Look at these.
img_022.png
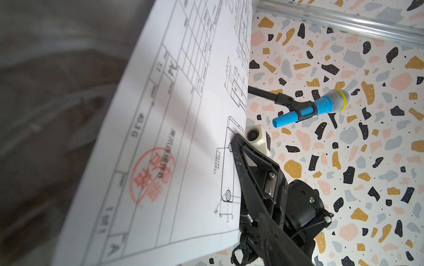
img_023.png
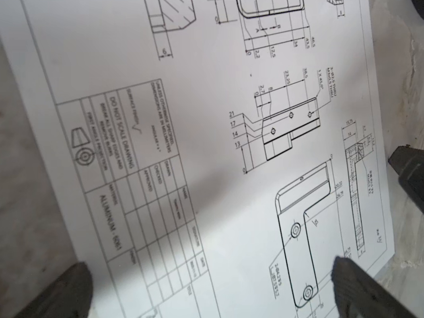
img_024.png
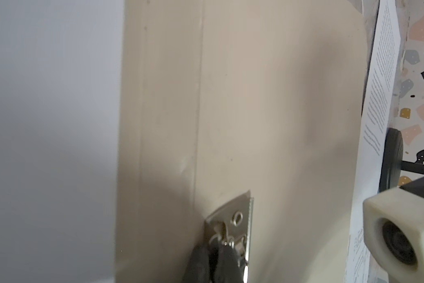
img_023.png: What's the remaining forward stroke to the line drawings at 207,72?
around 5.6 centimeters
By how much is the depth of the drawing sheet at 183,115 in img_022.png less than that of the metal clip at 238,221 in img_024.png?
3.0 centimeters
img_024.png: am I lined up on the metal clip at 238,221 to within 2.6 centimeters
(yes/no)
yes
